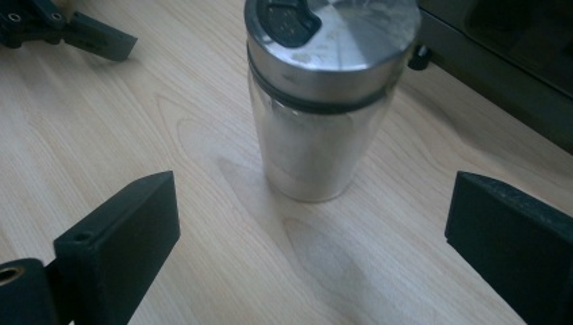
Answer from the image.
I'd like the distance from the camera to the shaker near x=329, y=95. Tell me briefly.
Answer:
Estimated at 9.5 cm.
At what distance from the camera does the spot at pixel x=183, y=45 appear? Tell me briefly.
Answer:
22.5 cm from the camera.
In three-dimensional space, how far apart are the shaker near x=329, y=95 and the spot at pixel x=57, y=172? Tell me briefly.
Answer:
roughly 18.6 cm
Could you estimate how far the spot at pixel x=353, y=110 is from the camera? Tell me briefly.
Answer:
10.2 cm from the camera.
